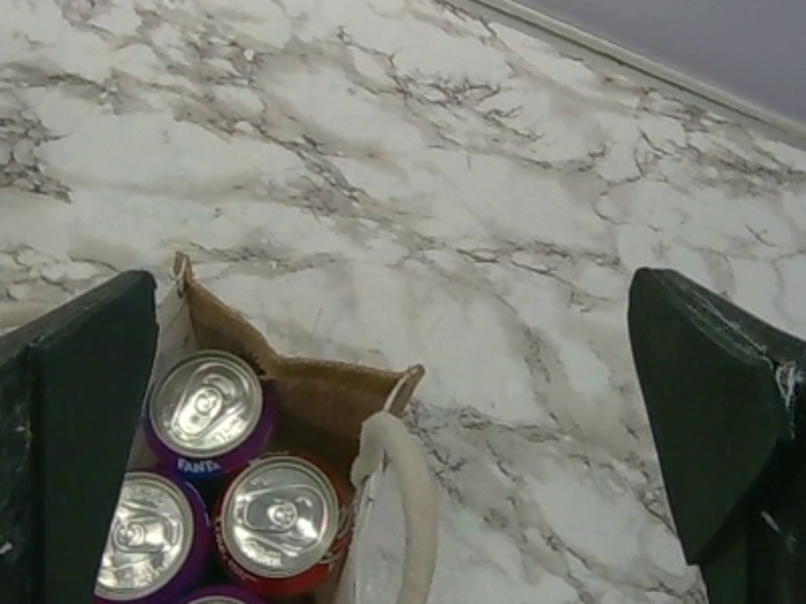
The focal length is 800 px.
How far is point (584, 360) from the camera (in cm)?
56.1
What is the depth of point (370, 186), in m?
0.609
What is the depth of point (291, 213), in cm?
58.7
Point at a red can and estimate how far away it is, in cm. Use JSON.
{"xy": [285, 516], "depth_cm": 37.0}
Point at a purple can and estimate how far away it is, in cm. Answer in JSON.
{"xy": [158, 536], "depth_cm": 35.7}
